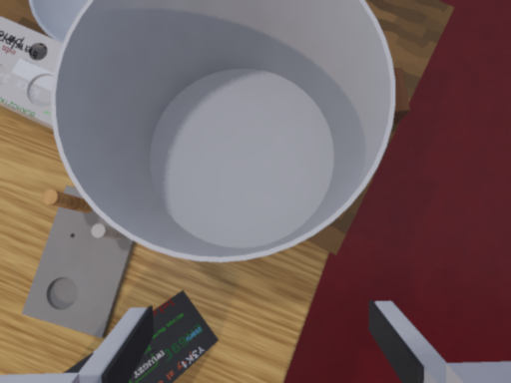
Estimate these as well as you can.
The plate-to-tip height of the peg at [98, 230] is 4.5 cm.
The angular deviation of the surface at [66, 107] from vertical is 0°.
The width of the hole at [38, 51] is 1.6 cm.
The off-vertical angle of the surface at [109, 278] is 90°.
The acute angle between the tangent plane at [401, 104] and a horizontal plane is 0°.
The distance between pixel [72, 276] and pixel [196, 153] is 15.8 cm.
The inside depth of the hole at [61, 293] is 0.6 cm.
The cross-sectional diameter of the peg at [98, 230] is 1.1 cm.
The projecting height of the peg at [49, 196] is 6.2 cm.
